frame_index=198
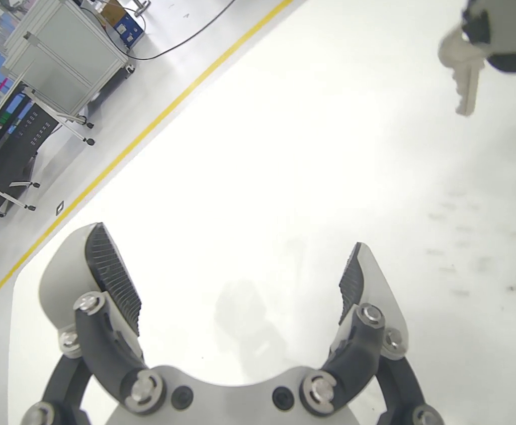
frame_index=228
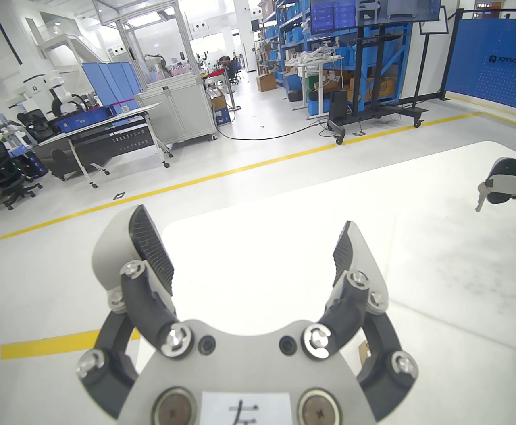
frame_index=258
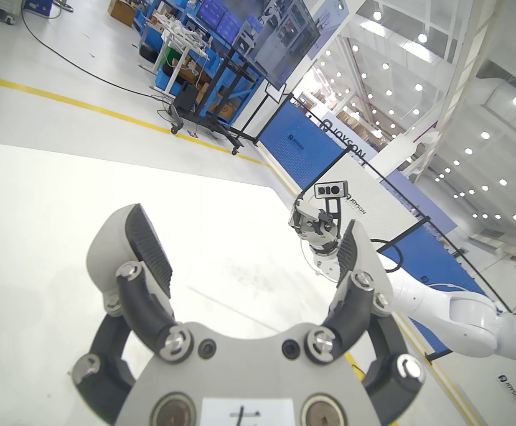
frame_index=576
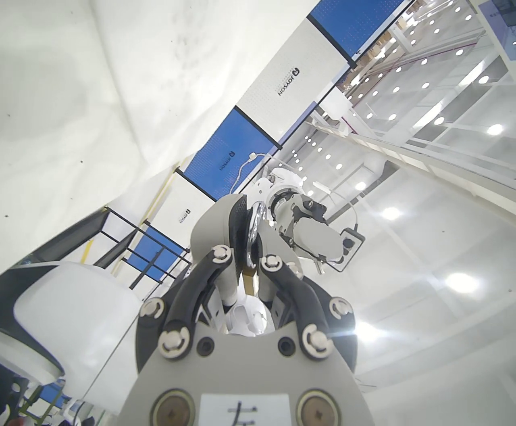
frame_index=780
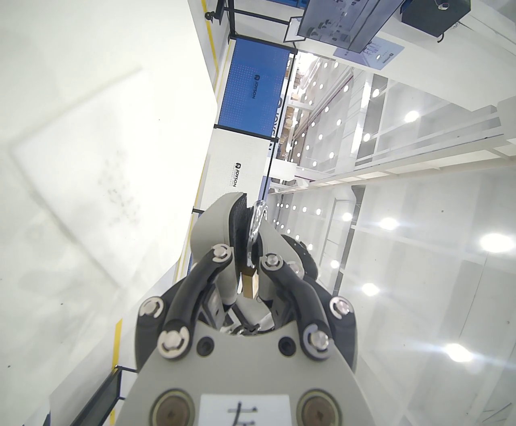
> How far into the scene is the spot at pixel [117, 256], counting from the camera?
30.3 cm.
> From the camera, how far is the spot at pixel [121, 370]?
199.5 cm.
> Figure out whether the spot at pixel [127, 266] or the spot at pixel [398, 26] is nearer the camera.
The spot at pixel [127, 266].
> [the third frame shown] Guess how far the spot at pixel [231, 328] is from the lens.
35.2 cm.
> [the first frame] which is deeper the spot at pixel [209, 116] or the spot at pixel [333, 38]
The spot at pixel [209, 116].
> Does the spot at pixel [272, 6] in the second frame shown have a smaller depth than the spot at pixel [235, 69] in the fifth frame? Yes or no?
No.
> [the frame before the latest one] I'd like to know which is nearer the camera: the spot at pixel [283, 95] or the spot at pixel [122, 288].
The spot at pixel [122, 288].
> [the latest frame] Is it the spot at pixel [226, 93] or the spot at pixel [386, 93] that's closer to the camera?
The spot at pixel [226, 93].
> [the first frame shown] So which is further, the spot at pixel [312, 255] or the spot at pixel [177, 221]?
The spot at pixel [177, 221].
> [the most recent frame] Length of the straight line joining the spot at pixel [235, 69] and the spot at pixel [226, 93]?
43.2 cm.
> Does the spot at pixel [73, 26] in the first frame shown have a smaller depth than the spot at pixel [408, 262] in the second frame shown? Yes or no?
No.
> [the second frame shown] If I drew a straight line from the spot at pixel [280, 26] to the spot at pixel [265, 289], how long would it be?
597.0 cm.
